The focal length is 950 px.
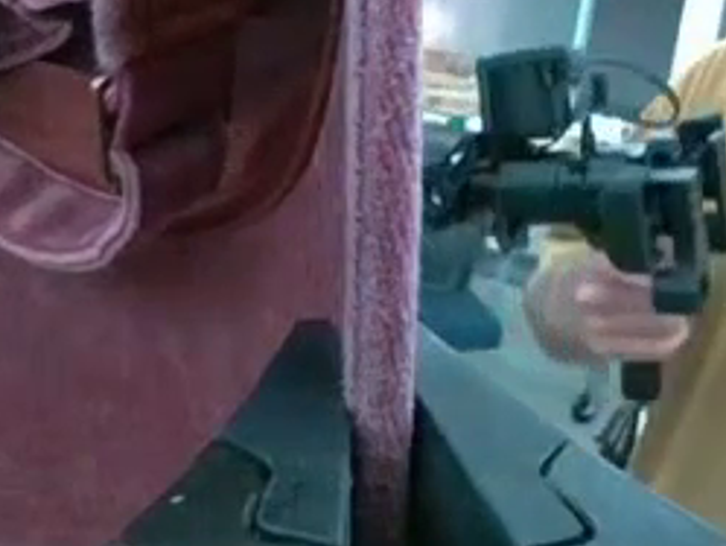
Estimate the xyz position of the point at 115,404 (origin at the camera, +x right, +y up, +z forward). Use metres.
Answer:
(-0.043, -0.022, 0.161)

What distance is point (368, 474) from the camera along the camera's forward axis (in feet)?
0.27

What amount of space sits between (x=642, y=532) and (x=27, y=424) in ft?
0.42

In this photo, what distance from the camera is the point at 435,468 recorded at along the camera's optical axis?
7.9 cm

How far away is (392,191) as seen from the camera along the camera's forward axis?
0.243ft

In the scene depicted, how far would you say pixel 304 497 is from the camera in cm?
6.7

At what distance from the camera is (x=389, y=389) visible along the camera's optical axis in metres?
0.08

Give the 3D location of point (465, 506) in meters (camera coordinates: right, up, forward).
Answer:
(0.007, -0.017, 0.072)

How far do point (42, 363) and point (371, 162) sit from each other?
111 millimetres

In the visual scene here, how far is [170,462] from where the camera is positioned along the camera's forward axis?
15.9cm

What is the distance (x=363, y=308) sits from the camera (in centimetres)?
7.8

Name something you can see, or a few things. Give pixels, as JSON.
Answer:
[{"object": "back strap", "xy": [121, 94]}]

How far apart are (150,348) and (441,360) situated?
7.6cm

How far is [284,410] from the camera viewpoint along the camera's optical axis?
81mm
